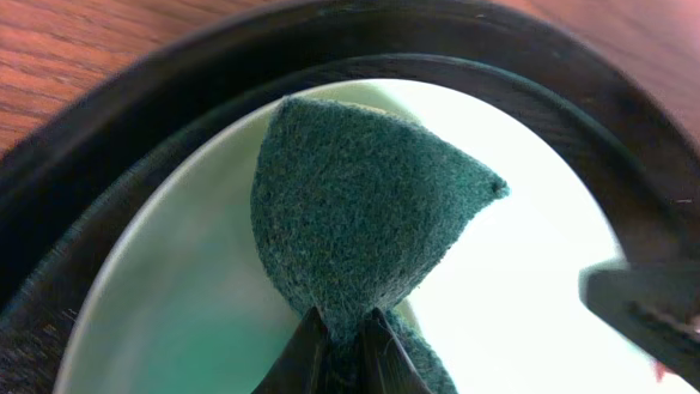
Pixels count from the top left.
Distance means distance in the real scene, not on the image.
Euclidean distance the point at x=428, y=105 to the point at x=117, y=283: 12.0cm
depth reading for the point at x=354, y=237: 9.0cm
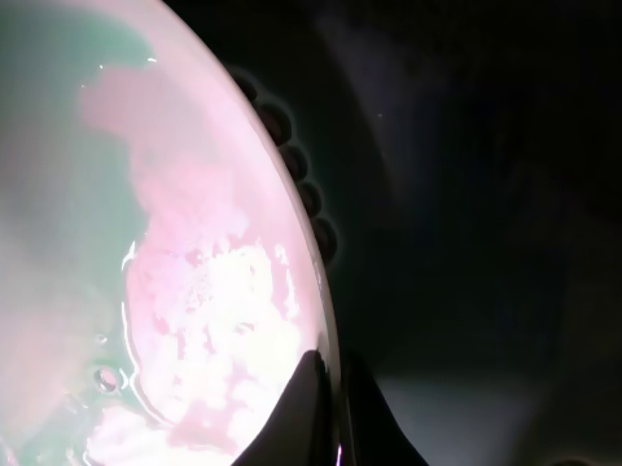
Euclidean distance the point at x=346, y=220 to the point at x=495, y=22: 4.7cm
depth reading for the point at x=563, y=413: 8.8cm
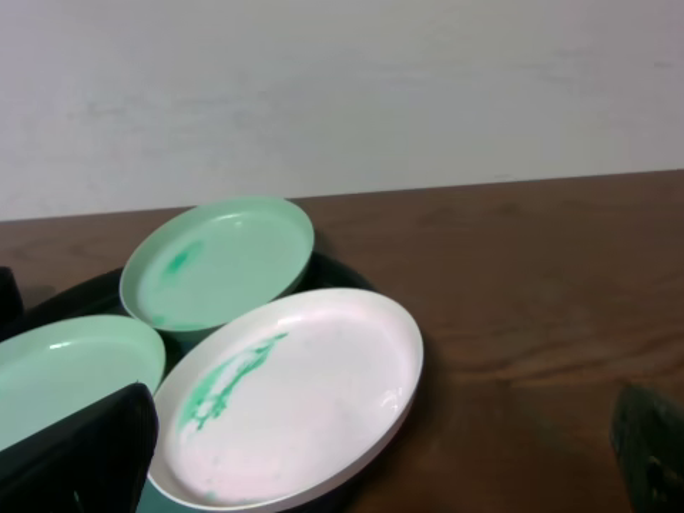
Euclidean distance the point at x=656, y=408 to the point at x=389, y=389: 22.3cm
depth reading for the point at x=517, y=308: 36.0cm
